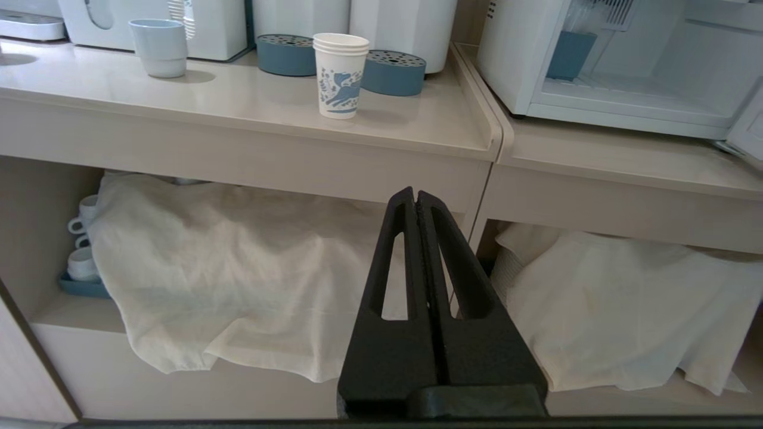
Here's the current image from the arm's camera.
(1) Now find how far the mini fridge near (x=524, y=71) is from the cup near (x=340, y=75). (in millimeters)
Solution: Approx. 280 mm
